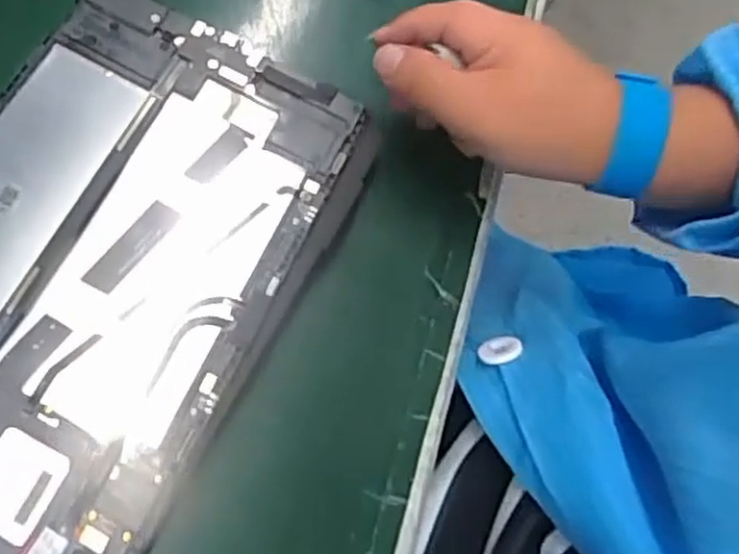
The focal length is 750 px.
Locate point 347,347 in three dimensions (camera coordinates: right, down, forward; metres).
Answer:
(-0.011, 0.030, 0.346)

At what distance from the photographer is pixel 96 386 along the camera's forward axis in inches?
11.35

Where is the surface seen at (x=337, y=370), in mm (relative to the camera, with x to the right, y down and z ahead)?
(-16, 40, 342)

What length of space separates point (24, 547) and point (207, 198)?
0.15 metres

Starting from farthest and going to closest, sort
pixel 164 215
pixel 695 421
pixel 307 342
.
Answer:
pixel 307 342
pixel 164 215
pixel 695 421

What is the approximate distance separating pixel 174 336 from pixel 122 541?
0.08 meters

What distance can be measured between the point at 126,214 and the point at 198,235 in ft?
0.10

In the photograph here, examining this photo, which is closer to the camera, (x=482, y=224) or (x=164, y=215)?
(x=164, y=215)

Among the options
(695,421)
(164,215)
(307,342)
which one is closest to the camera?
(695,421)

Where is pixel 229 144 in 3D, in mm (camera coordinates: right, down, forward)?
(-63, -59, 328)

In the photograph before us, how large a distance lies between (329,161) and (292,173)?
0.02 metres

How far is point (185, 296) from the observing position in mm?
307

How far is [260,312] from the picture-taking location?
0.31 meters

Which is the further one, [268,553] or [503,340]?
[503,340]

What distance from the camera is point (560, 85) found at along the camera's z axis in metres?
0.32

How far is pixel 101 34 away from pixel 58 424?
0.17 metres

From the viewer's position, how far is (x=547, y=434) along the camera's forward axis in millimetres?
314

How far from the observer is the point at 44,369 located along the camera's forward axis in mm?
284

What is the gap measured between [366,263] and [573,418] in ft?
0.35

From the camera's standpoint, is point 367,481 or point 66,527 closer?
point 66,527

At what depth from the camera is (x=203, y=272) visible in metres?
0.31

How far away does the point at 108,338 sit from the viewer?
0.29 meters

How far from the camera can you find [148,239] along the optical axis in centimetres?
31.0
